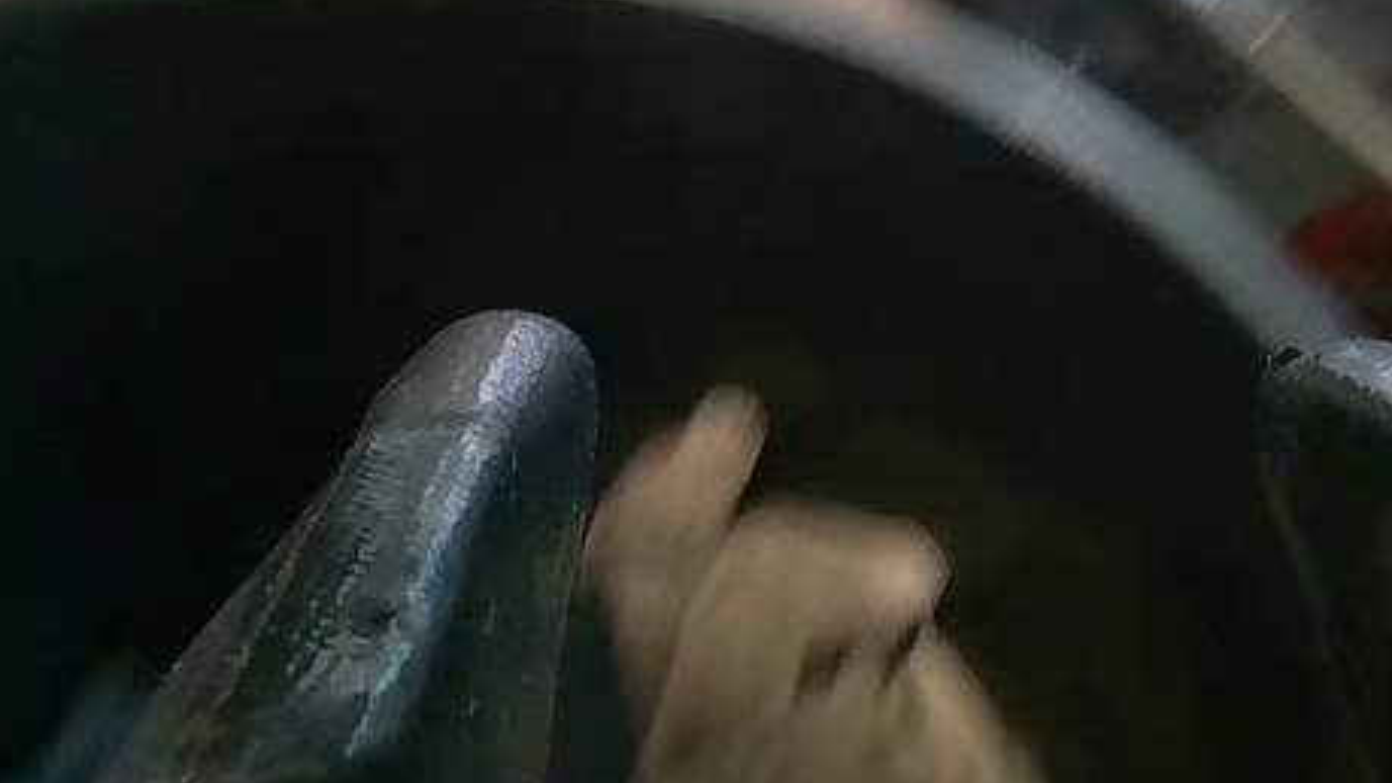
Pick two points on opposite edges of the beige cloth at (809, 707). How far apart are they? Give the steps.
Actual size ≈ 8.4 cm
Endpoints: (641, 749), (968, 669)
Apparent size = sqrt((968 - 641)^2 + (749 - 669)^2) = 337 px
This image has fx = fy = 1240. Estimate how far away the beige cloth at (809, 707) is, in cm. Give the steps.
Distance = focal length * actual size / apparent size = 1240 * 8.4 / 337 = 30.9 cm
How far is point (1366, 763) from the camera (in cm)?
8.2
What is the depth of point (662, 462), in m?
0.336
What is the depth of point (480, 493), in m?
0.069
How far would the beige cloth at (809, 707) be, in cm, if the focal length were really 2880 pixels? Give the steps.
Distance = focal length * actual size / apparent size = 2880 * 8.4 / 337 = 71.8 cm
